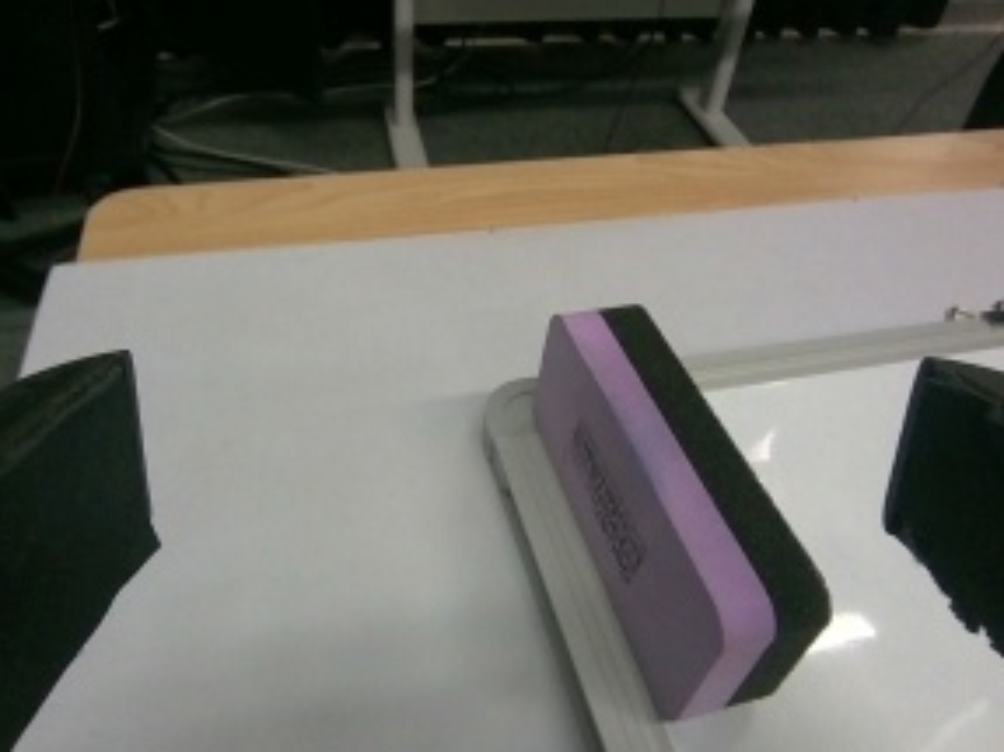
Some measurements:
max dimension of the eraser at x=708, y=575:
107 millimetres
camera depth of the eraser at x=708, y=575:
164 millimetres
